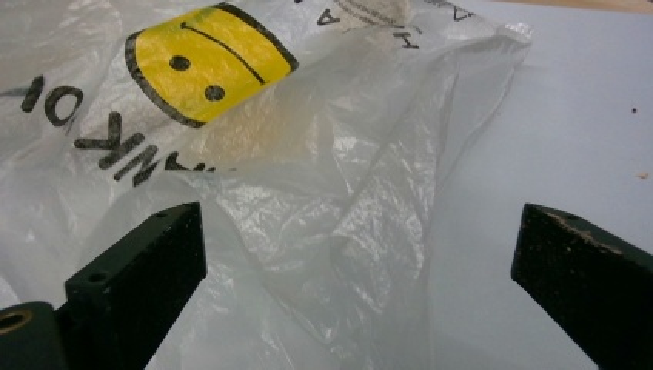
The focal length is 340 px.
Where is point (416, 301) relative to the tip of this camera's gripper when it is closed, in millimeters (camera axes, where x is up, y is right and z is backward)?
(-45, 31, -34)

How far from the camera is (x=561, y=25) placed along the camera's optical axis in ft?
0.914

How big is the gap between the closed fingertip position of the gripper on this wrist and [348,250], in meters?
0.056

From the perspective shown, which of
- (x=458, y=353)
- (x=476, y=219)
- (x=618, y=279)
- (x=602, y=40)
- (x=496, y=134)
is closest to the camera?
(x=618, y=279)

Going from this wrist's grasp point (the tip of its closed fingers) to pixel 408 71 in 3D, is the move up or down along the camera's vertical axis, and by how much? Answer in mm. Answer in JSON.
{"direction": "up", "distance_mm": 87}

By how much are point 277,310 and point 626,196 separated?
0.184 meters

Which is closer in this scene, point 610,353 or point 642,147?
point 610,353

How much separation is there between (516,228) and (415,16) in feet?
0.618

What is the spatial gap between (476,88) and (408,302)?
163 mm

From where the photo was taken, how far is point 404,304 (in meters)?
0.146

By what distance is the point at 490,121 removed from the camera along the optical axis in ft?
0.699

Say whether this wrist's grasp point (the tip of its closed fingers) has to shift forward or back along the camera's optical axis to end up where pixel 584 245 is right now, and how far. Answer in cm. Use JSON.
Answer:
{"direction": "back", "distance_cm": 4.1}

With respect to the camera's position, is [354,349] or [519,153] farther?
[519,153]

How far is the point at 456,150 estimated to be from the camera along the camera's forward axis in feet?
0.657

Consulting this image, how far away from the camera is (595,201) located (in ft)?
0.560

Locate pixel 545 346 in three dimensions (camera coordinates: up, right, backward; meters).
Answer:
(-0.063, 0.086, -0.130)

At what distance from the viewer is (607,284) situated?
0.219 ft

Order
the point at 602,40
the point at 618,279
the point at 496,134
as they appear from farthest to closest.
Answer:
the point at 602,40
the point at 496,134
the point at 618,279

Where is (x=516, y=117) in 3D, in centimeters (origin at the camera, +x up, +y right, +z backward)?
(4.2, 12.2, -21.2)

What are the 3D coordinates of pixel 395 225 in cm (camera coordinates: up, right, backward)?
(-2.1, 3.5, -17.0)

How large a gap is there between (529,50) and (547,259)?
0.780 feet

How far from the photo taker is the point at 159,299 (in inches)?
2.87

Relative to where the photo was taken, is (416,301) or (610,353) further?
(416,301)

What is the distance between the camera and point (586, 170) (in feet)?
0.600

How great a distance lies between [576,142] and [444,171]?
0.082 m

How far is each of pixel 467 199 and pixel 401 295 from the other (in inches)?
2.59

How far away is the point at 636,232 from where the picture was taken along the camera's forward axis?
0.158 meters
